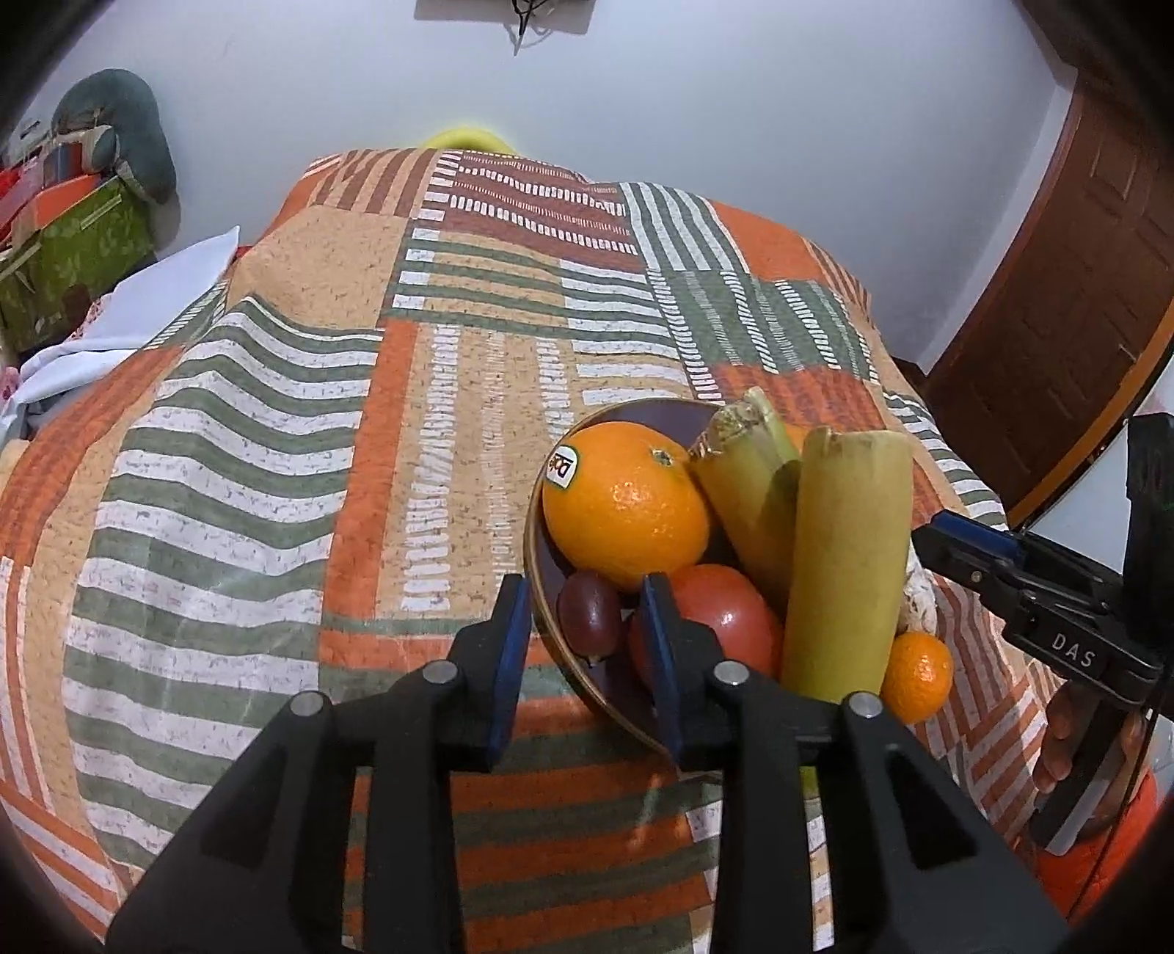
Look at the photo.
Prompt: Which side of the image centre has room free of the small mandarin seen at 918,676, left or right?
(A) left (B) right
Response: A

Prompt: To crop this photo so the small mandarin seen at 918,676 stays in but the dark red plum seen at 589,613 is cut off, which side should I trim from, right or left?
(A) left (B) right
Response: A

